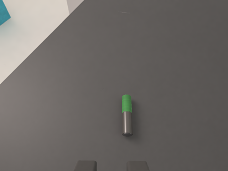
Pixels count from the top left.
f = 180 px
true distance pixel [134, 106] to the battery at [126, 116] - 2.2 cm
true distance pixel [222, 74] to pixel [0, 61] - 156.9 cm
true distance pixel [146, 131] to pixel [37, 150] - 10.8 cm
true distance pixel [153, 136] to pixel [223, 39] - 19.6 cm
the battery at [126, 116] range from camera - 18.2 cm
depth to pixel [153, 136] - 18.0 cm
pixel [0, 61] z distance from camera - 140.3 cm
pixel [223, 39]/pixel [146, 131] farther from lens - Pixel [223, 39]
